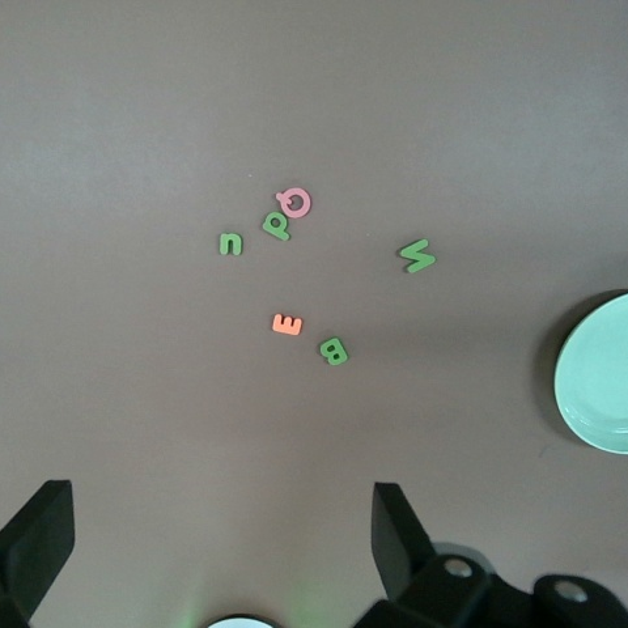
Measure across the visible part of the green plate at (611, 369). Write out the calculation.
Real span ≈ 18.1 cm
Edge pixels: (611, 301), (611, 452)
Apparent span = 452 − 301 = 151 px
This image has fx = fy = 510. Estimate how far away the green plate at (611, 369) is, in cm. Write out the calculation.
Distance = focal length × real span / apparent span = 510 × 18.1 / 151 = 61.1 cm
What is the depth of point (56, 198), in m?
0.58
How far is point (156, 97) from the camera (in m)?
0.55
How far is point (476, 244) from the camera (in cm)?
57.1
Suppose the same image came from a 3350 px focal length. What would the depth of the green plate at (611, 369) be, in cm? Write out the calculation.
Distance = focal length × real span / apparent span = 3350 × 18.1 / 151 = 401.6 cm
